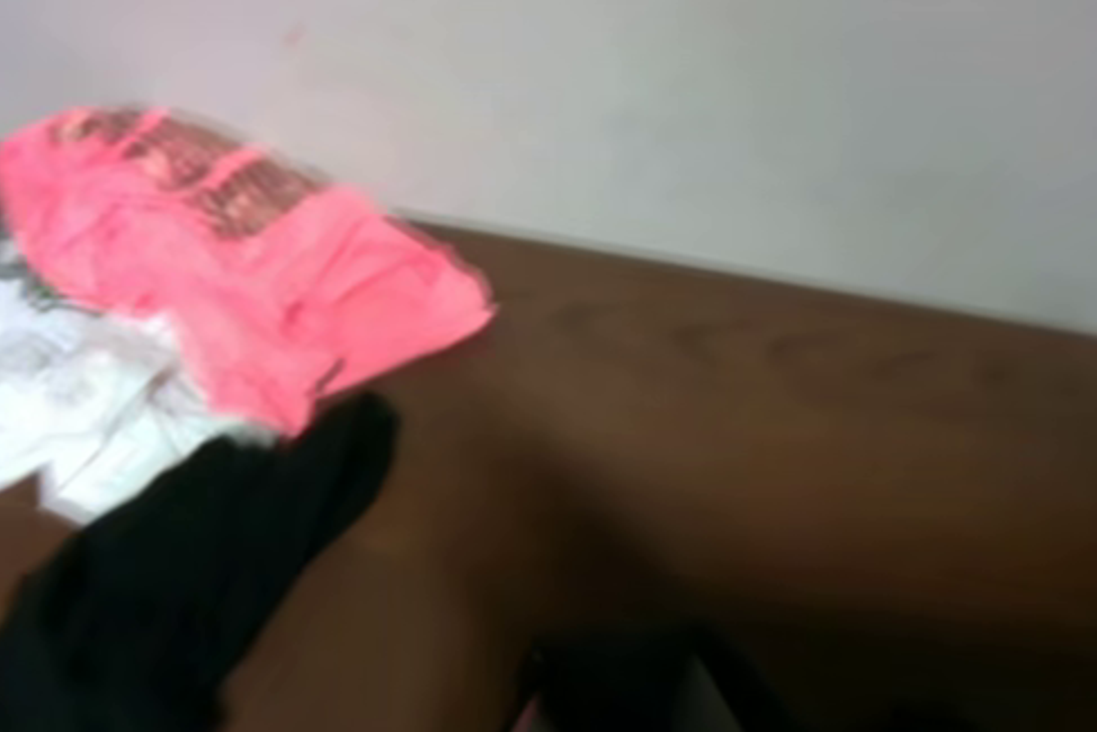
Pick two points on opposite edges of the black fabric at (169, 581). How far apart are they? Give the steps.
Real span ≈ 12.0 cm
Edges: (91, 527), (252, 638)
Span in the image = √((252 - 91)² + (638 - 527)²) = 196 px
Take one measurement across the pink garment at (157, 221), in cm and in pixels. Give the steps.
Real span ≈ 35.0 cm
Edges: (16, 133), (393, 367)
Span in the image = √((393 - 16)² + (367 - 133)²) = 444 px
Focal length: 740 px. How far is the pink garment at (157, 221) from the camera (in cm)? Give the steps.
Distance = focal length × real span / span in the image = 740 × 35.0 / 444 = 58.3 cm
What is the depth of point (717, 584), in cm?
55.2
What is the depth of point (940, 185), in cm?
67.8
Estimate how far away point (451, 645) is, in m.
0.489
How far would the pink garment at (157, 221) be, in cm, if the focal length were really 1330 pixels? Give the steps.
Distance = focal length × real span / span in the image = 1330 × 35.0 / 444 = 104.8 cm
